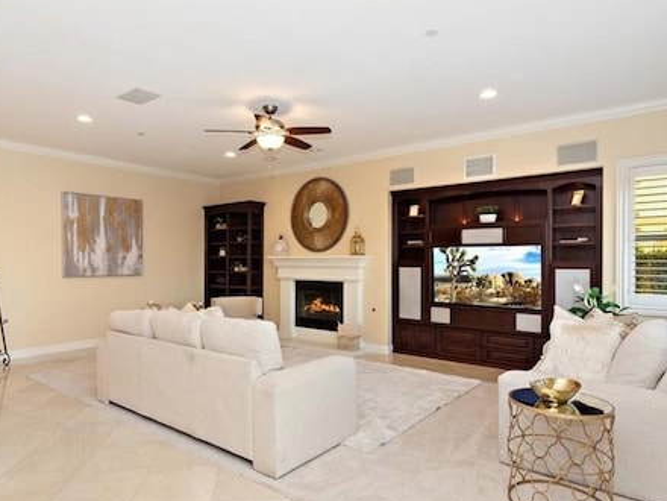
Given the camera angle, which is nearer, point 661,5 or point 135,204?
point 661,5

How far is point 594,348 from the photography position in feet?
10.3

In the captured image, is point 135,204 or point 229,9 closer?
point 229,9

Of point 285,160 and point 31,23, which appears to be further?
point 285,160

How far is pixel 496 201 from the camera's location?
6.11 metres

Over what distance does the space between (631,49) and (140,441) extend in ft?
15.3

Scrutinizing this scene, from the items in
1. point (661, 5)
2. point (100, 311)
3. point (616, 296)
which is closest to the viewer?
point (661, 5)

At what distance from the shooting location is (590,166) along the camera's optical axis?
5.25 metres

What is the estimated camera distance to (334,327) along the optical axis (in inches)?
285

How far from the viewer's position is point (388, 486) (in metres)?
2.69

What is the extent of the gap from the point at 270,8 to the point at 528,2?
5.19 ft

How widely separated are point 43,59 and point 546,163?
201 inches

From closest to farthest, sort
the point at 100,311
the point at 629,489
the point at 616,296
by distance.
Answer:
the point at 629,489 < the point at 616,296 < the point at 100,311

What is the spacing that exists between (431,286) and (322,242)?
6.24ft

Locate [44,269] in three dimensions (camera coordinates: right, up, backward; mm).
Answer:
(-4064, -268, -6279)

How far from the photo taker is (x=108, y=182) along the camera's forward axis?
7064mm

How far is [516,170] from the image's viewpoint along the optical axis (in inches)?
226

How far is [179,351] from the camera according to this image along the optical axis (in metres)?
3.36

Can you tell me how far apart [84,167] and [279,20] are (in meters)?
4.98

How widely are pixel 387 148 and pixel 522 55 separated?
2912 mm

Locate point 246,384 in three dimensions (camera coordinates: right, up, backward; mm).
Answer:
(-562, -861, -2908)

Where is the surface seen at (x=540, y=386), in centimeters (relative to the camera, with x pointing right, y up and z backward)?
(110, -73, -253)

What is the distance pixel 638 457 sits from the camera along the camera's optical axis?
2.60 metres
